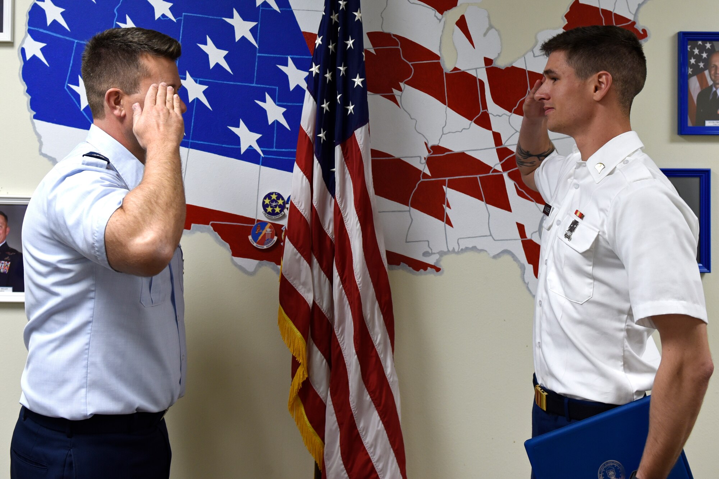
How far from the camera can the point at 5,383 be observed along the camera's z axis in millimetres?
1832

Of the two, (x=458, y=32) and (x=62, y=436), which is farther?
(x=458, y=32)

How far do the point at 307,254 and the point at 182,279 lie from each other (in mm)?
410

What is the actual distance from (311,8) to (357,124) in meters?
0.54

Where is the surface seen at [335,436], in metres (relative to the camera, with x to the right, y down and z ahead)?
(-0.08, 0.67, 1.67)

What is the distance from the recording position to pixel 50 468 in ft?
3.77

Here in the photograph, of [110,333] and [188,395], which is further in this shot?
[188,395]

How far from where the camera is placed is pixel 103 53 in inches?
49.8

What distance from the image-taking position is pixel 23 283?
1.77 meters

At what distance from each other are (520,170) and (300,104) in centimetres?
86

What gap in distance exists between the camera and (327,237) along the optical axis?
1.72 m

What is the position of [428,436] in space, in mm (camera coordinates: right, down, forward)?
(269, 768, 1906)

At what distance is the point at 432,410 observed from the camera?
1906 millimetres

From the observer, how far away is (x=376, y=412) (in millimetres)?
1688

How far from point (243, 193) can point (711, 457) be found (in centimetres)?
207

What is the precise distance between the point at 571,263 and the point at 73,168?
47.9 inches

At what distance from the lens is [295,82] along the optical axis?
6.08 ft

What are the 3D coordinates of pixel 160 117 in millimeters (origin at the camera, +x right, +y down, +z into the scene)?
(-472, -289, 1160)

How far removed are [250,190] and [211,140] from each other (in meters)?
0.24

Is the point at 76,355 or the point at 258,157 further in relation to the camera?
the point at 258,157

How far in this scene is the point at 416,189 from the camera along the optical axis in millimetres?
1891
